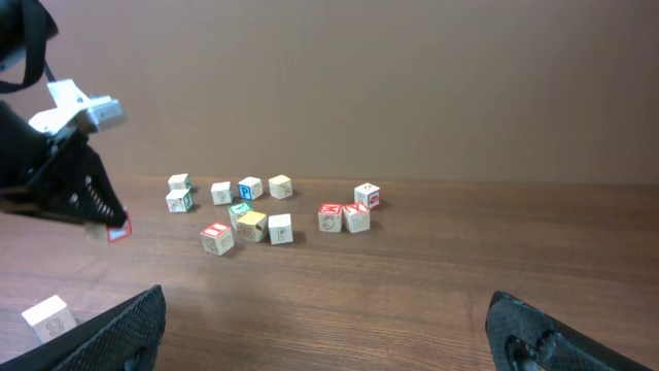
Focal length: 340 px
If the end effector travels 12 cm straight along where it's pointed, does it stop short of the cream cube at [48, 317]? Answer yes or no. yes
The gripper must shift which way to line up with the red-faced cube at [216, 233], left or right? left
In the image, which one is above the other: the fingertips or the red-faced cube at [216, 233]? the red-faced cube at [216, 233]
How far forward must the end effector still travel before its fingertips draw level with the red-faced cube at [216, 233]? 30.1 cm
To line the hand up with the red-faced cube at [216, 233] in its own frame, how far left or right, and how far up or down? 14.7 cm left, 17.0 cm down
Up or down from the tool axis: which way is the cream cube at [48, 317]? down
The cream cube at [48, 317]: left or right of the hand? left
